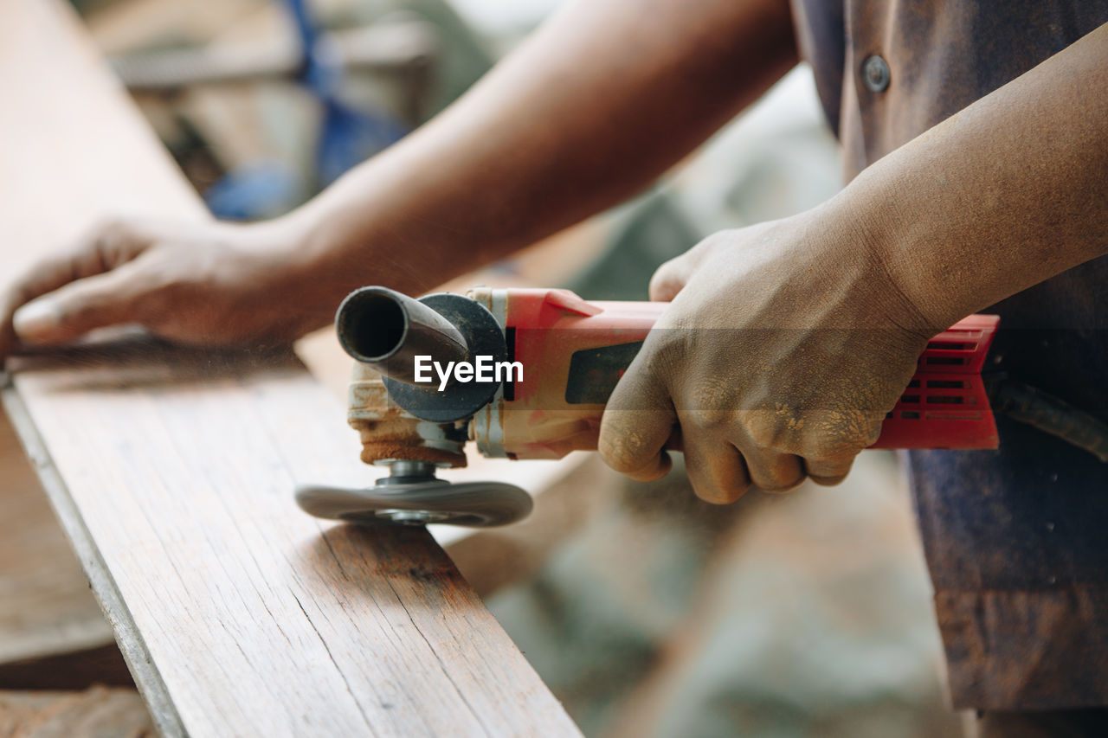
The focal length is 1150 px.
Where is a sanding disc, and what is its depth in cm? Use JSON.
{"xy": [418, 503], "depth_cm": 48.0}
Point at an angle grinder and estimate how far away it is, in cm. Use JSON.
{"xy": [550, 393], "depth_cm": 47.8}
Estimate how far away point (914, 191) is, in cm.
41.5
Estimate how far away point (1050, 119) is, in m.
0.394
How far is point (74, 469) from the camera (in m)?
0.553
